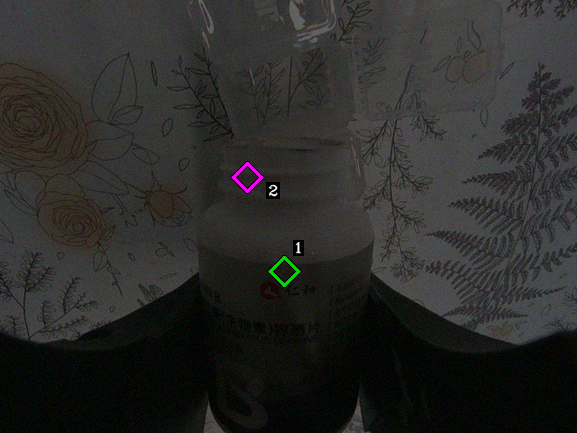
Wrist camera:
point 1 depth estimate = 0.08 m
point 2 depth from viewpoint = 0.09 m
